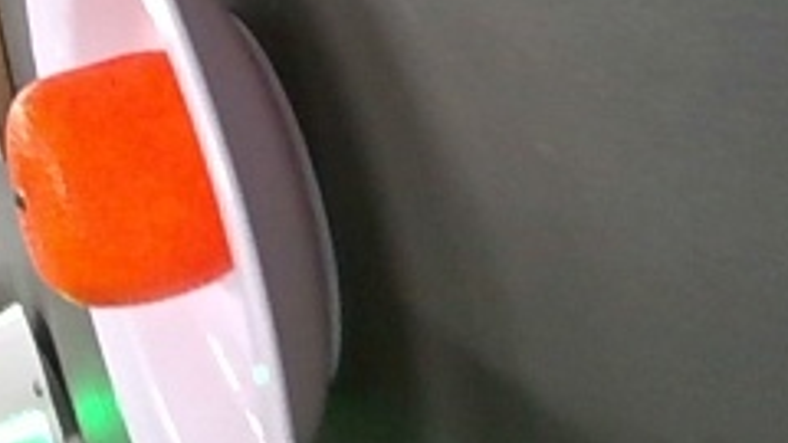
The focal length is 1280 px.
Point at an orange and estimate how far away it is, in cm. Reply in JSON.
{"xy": [106, 159], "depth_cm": 29.7}
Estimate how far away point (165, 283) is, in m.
0.309
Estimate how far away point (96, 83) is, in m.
0.306
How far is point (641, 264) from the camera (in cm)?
17.2
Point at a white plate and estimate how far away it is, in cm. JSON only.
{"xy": [221, 369], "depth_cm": 36.5}
